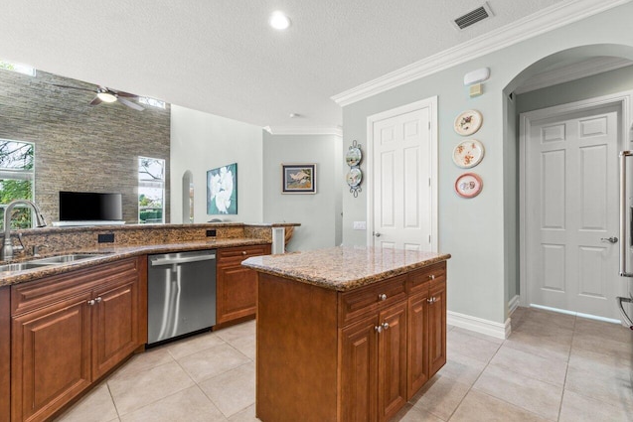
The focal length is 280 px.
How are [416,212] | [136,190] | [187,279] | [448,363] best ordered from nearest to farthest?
[448,363], [187,279], [416,212], [136,190]

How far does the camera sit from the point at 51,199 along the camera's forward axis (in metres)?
6.82

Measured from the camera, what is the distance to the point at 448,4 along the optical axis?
217cm

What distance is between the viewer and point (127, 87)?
11.5ft

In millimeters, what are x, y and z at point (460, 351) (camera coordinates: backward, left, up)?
(-2361, -1205, -1180)

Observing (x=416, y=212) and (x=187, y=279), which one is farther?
(x=416, y=212)

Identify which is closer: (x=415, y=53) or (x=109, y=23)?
(x=109, y=23)

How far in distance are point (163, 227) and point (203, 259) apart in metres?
0.67

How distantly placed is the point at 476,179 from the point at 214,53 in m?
2.85

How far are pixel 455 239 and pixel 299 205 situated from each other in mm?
3230

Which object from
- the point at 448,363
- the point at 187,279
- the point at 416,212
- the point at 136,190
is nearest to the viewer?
the point at 448,363

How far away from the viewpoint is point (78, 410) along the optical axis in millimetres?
1695

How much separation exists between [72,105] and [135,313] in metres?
7.62

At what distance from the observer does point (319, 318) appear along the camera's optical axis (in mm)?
1263

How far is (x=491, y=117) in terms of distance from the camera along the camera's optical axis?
2626mm

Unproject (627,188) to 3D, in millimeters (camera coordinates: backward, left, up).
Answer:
(-1752, -1931, 142)

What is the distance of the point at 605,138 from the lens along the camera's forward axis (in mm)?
2950

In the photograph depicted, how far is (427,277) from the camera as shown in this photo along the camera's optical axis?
178 centimetres

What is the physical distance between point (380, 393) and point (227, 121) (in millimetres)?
6824

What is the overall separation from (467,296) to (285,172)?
3833mm

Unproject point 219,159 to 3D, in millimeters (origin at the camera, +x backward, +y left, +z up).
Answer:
(-7164, 2468, 1310)

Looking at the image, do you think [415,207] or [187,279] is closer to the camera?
[187,279]

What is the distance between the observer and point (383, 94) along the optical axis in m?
3.47
